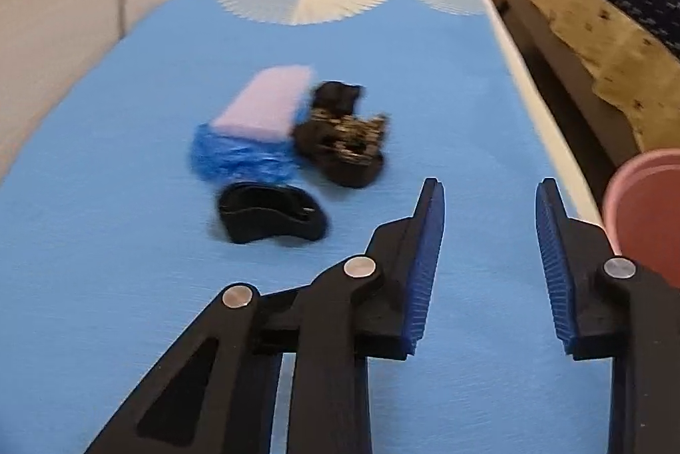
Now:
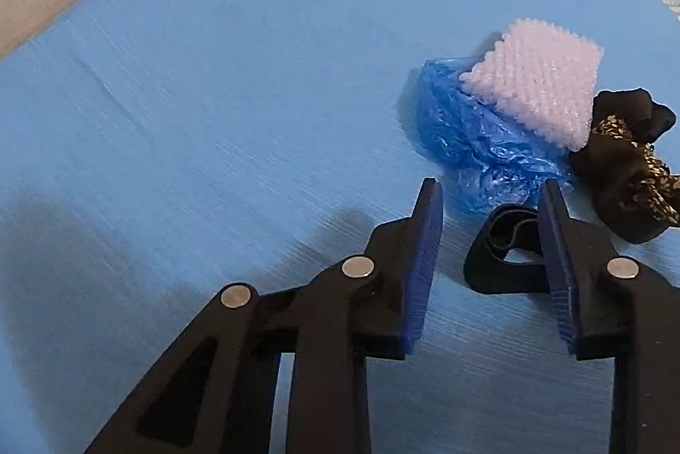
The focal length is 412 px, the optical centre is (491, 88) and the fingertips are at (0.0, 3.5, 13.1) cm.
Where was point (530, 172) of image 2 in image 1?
[255, 164]
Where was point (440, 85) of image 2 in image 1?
[201, 137]
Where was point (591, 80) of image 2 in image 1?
[303, 90]
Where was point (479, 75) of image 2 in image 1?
[220, 120]
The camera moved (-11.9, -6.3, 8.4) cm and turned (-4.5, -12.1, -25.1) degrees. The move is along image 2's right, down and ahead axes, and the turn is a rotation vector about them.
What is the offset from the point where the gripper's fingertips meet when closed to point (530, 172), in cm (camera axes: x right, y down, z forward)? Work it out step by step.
Same point in image 1: (255, 164)
Lens distortion: too large to triangulate
Depth ~ 17.0 cm
Right of the camera = (x - centre x) * depth / focal length = (530 - 491) * 17.0 / 412 = 1.6 cm
Down from the camera = (y - centre y) * depth / focal length = (172 - 88) * 17.0 / 412 = 3.5 cm
Offset = (right, down, depth) - fingertips = (1.6, 3.5, 17.0) - (0.0, 3.5, 13.1) = (1.6, 0.0, 3.9) cm
Between the fingers? no
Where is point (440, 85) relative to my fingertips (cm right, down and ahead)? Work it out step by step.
Same point in image 1: (201, 137)
Lens distortion: too large to triangulate
Depth ~ 18.4 cm
Right of the camera = (x - centre x) * depth / focal length = (440 - 491) * 18.4 / 412 = -2.3 cm
Down from the camera = (y - centre y) * depth / focal length = (85 - 88) * 18.4 / 412 = -0.1 cm
Offset = (right, down, depth) - fingertips = (-2.3, -0.1, 18.4) - (0.0, 3.5, 13.1) = (-2.3, -3.6, 5.3) cm
Between the fingers? no
